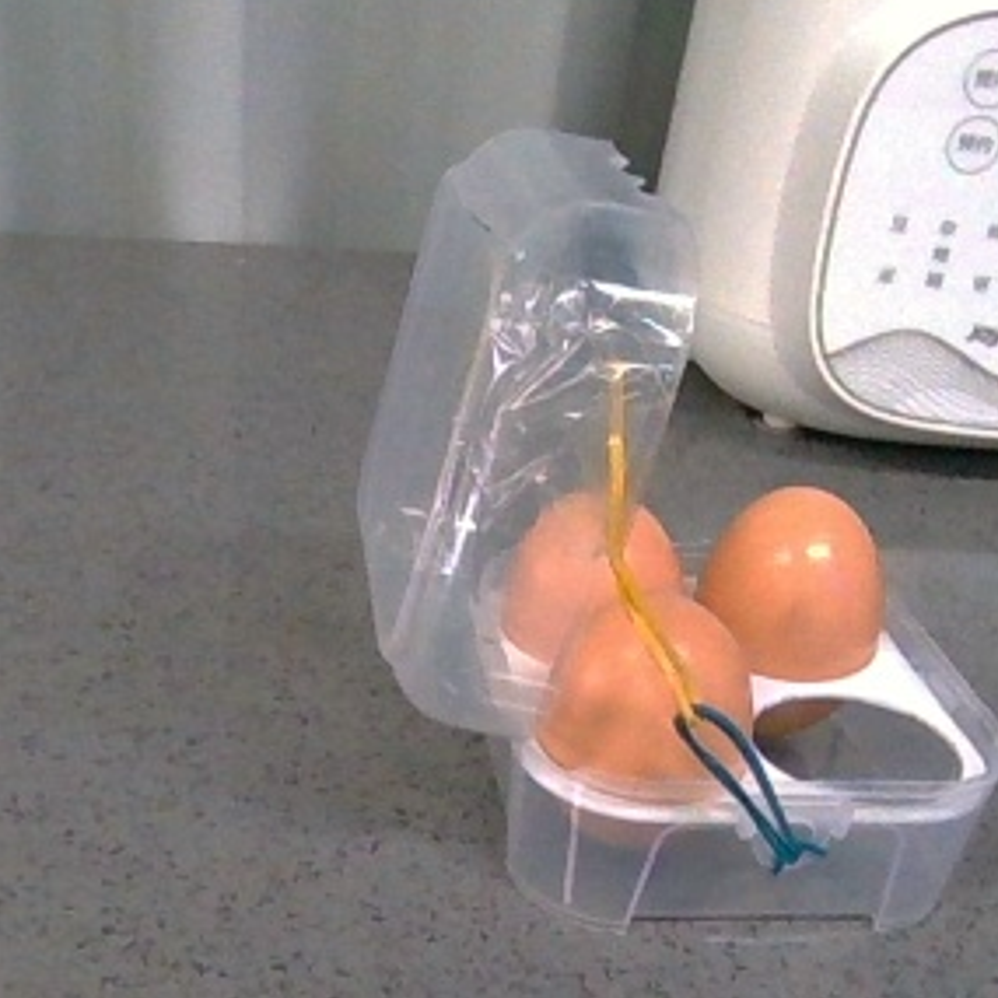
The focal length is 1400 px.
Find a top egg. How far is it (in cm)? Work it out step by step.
Pixel: (796, 579)
Edges: (740, 512), (866, 663)
Span in pixels = √((866 − 740)² + (663 − 512)²) = 197 px
Physical span ≈ 4.3 cm
Distance from the camera = focal length × physical span / span in pixels = 1400 × 4.3 / 197 = 30.6 cm
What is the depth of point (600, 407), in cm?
21.8
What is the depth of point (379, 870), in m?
0.29
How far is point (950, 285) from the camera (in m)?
0.44
